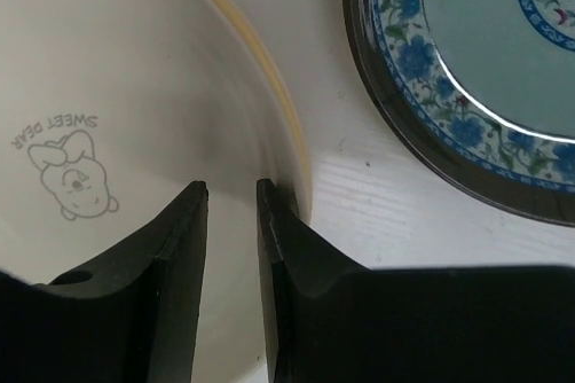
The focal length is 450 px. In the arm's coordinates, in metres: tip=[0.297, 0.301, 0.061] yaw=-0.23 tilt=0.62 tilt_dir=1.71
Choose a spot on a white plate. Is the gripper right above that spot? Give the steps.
White plate: pixel (53, 40)
Going straight down, the gripper lands at: (245, 169)
Gap right in the picture: about -0.070 m
Gap up in the picture: about 0.046 m
Picture right, in the arm's axes = (cos(yaw), sin(yaw)) = (cos(-0.23), sin(-0.23)) = (0.974, -0.228)
Picture up, in the arm's axes = (-sin(yaw), cos(yaw)) = (0.228, 0.974)
Move = gap right * picture right + gap up * picture up = -0.070 * (0.974, -0.228) + 0.046 * (0.228, 0.974) = (-0.058, 0.061) m
Target = tip + move = (0.297, 0.301) + (-0.058, 0.061) = (0.239, 0.362) m
Length of the move = sqrt((-0.058)^2 + 0.061^2) = 0.084 m
Lined up (within 0.02 m)? 0.084 >= 0.02, so no
